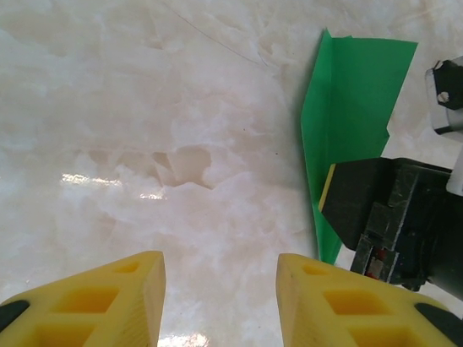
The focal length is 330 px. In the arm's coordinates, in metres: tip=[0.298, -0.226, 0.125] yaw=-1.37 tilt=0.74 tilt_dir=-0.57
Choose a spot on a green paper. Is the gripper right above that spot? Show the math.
Green paper: at (358, 73)
Where the gripper would land: (114, 215)
Error right in the image: about 0.169 m
Error up in the image: about 0.100 m
Image right, in the arm's axes = (cos(yaw), sin(yaw)) = (cos(-1.37), sin(-1.37)) = (0.199, -0.980)
Image up, in the arm's axes = (-sin(yaw), cos(yaw)) = (0.980, 0.199)
Move = error right * image right + error up * image up = 0.169 * (0.199, -0.980) + 0.100 * (0.980, 0.199) = (0.132, -0.146) m
New position = tip + move = (0.298, -0.226) + (0.132, -0.146) = (0.430, -0.372) m
Distance to move = sqrt(0.132^2 + (-0.146)^2) = 0.197 m
Lined up (within 0.02 m)? 0.197 >= 0.02, so no
